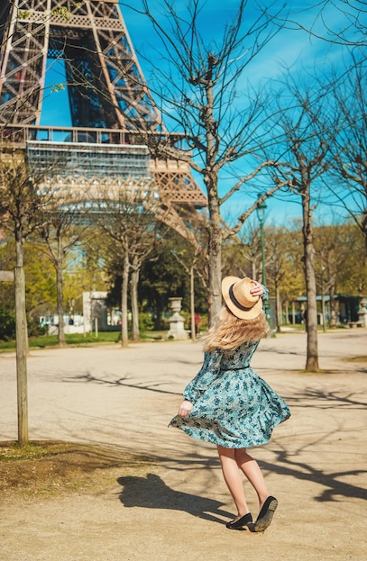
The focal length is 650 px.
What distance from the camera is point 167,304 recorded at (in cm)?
4716

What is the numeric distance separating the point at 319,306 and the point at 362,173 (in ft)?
179

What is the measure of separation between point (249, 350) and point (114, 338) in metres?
34.8

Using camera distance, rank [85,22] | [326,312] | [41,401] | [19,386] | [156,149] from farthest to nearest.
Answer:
[326,312], [85,22], [41,401], [156,149], [19,386]

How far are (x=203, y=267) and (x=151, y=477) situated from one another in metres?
30.8

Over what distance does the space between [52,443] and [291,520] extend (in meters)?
3.32

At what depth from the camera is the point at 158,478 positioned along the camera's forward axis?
558 cm

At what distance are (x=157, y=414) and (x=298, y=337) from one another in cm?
2397

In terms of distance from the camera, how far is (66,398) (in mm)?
11400

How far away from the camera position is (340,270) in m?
47.2

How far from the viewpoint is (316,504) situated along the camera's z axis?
4595 millimetres

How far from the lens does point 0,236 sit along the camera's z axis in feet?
89.3

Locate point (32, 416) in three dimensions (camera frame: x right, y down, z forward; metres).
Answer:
(-2.16, 1.94, 9.31)

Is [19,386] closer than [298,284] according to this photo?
Yes

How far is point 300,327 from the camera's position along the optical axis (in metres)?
51.2

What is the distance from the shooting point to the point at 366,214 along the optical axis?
14.8 m

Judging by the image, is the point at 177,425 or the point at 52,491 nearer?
the point at 177,425

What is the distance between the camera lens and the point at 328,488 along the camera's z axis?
16.6 feet

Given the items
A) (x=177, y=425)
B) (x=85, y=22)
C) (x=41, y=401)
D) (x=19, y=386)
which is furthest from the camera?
(x=85, y=22)

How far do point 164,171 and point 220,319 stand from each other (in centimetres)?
4335

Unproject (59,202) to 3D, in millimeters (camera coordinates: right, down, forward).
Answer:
(-5821, -3697, 30779)

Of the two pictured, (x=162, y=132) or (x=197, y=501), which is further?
(x=162, y=132)

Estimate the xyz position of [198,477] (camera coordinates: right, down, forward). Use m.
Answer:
(0.13, 1.69, 5.59)
